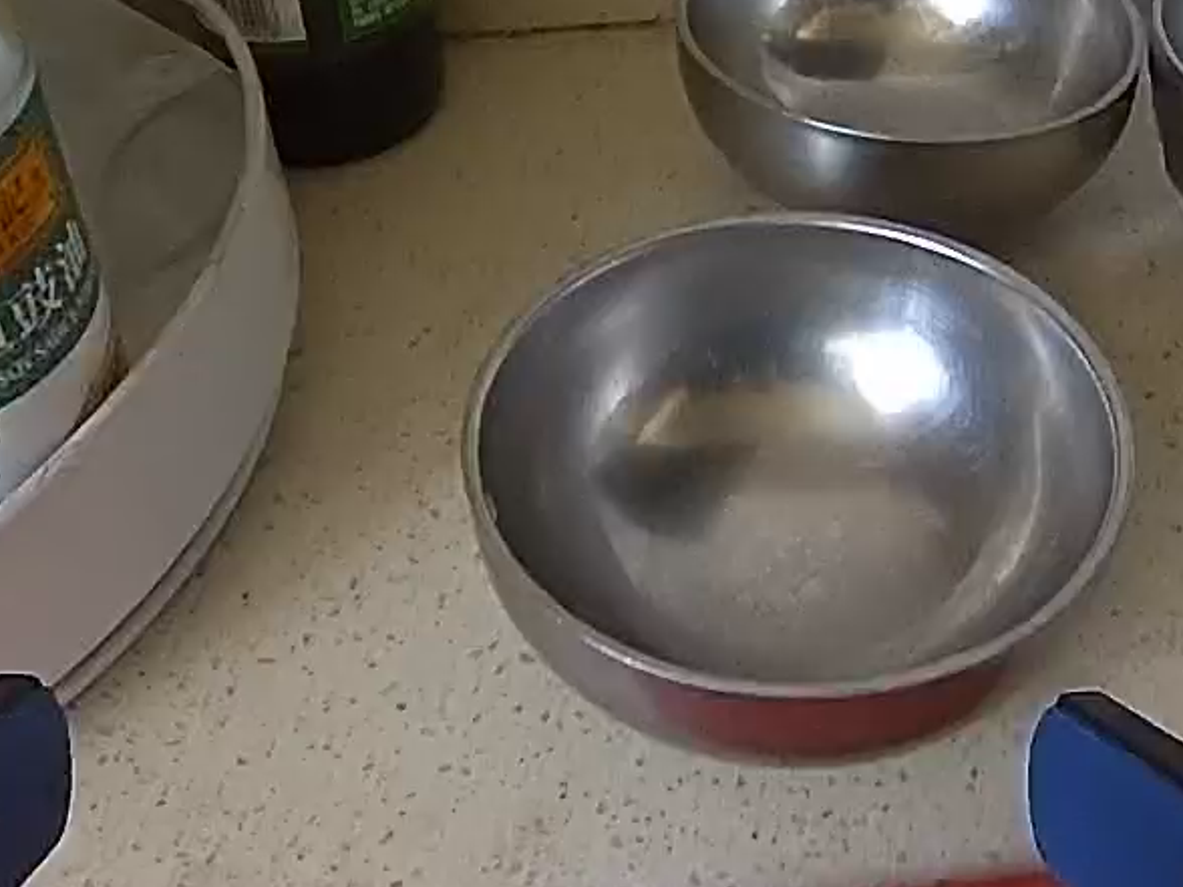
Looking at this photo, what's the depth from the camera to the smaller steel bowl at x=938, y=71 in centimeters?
approx. 37.9 cm

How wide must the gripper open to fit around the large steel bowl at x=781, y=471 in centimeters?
approx. 11.4 cm

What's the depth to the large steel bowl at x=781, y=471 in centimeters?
approx. 28.2 cm

